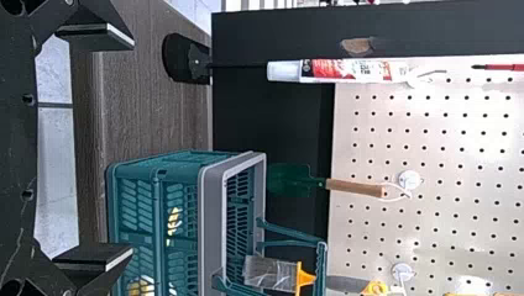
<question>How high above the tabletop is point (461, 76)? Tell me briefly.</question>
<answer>Its height is 47.4 centimetres.</answer>
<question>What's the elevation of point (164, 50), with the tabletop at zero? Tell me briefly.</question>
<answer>Its height is 0.0 centimetres.</answer>
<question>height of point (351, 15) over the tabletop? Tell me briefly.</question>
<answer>It's 29.5 centimetres up.</answer>
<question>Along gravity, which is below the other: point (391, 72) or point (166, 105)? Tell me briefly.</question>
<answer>Point (166, 105) is lower.</answer>
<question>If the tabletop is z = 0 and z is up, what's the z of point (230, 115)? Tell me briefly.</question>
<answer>It's 5.0 centimetres up.</answer>
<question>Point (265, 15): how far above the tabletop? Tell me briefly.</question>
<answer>Its height is 12.4 centimetres.</answer>
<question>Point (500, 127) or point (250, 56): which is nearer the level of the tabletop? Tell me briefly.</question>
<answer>Point (250, 56) is lower.</answer>
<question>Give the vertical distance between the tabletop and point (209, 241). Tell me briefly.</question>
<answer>It's 13.8 centimetres up.</answer>
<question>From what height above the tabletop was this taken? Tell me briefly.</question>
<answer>The camera is at 26.2 centimetres.</answer>
